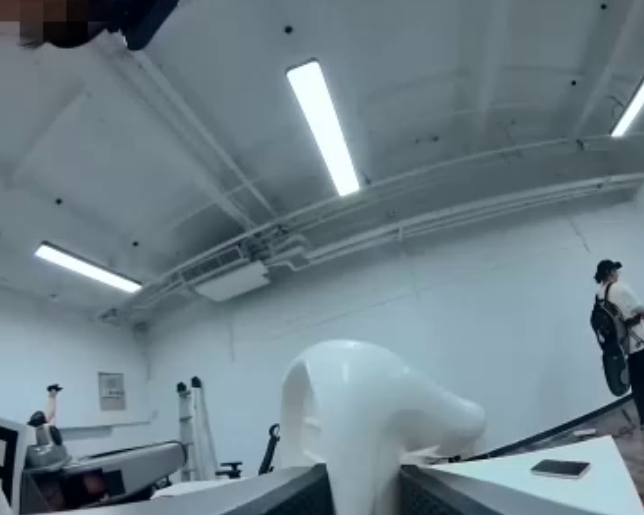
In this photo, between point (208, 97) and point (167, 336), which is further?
point (167, 336)

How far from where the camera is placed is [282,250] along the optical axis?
11.052ft

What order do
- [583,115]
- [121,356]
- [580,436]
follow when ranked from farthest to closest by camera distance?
[121,356] > [583,115] > [580,436]

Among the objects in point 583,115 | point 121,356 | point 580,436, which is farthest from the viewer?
point 121,356

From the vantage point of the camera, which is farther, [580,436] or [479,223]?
[479,223]

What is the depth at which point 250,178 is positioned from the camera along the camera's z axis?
3218 mm

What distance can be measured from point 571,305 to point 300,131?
378.9 cm

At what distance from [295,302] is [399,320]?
1.414m

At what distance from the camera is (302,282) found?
3.760m

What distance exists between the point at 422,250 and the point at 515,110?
229.0 centimetres

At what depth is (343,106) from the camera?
284.1 centimetres

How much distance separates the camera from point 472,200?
332.4 cm

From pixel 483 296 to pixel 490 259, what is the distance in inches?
21.46

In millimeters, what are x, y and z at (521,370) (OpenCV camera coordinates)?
(2310, 1222, 2420)

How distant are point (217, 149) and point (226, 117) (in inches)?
12.57

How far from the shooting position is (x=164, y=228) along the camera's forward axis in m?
3.172

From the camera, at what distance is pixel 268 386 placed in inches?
127.57

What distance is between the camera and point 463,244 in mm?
3327

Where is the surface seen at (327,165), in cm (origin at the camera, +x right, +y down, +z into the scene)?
(3.2, -74.1, 223.3)

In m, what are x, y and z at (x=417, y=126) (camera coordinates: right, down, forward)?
(1.083, -1.635, 3.144)

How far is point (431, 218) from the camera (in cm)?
297.5

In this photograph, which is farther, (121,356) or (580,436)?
(121,356)

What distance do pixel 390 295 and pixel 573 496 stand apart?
303.8 cm
